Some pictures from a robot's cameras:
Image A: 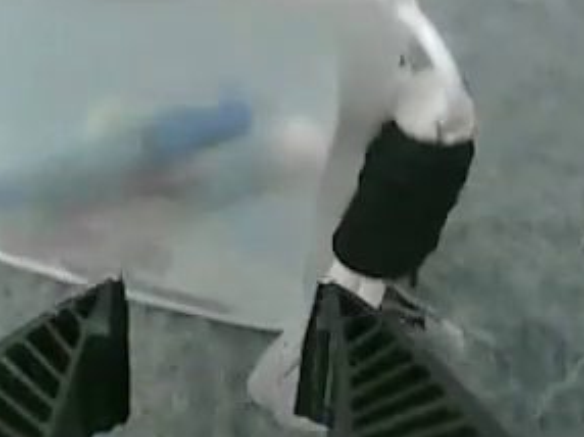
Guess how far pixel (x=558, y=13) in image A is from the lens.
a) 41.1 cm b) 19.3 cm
a) 41.1 cm
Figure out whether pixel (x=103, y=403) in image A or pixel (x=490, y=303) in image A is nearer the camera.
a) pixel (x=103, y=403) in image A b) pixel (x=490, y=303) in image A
a) pixel (x=103, y=403) in image A
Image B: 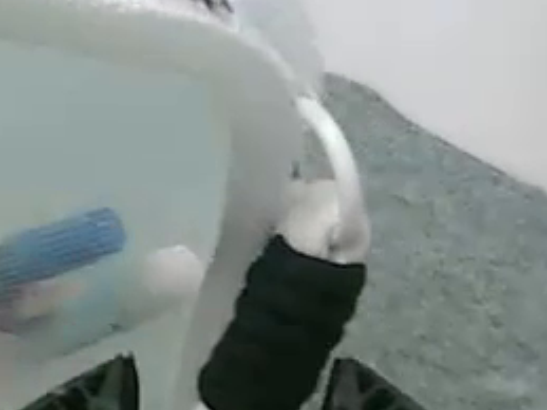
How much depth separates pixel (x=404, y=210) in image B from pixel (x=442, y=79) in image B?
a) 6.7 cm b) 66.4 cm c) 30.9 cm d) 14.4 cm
a) 6.7 cm
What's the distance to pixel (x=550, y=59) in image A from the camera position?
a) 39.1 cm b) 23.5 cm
a) 39.1 cm
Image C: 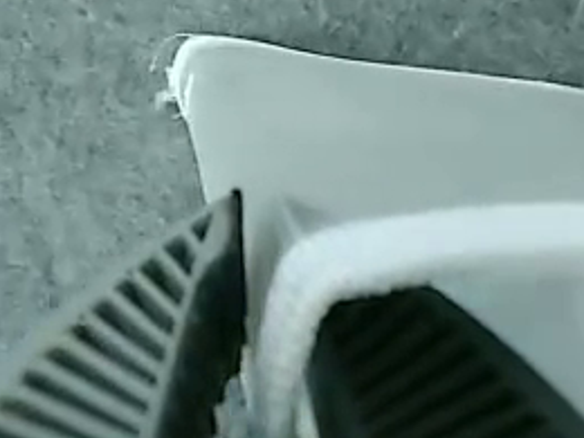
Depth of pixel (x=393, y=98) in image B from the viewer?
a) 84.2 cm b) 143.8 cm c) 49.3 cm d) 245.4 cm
c) 49.3 cm
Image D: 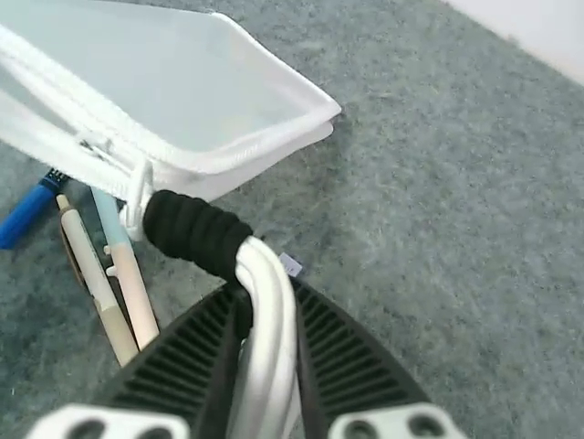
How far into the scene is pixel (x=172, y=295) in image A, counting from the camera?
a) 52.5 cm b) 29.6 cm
b) 29.6 cm
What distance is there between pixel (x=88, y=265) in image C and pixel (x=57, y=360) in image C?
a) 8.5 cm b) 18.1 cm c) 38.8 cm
b) 18.1 cm
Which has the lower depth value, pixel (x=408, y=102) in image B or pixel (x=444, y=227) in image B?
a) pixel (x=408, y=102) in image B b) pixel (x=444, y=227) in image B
b) pixel (x=444, y=227) in image B
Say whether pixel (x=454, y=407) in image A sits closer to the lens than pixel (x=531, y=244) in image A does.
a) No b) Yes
b) Yes
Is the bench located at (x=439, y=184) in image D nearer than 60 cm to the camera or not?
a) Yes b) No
a) Yes
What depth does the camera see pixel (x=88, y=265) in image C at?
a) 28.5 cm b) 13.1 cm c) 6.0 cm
a) 28.5 cm
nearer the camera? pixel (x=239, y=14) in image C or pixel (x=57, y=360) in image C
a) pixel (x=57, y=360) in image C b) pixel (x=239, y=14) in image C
a) pixel (x=57, y=360) in image C
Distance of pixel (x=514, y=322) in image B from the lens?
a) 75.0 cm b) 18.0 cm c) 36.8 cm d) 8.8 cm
c) 36.8 cm
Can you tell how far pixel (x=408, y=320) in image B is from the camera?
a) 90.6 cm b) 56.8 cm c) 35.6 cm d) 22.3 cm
c) 35.6 cm
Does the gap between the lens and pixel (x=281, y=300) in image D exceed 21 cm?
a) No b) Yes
a) No
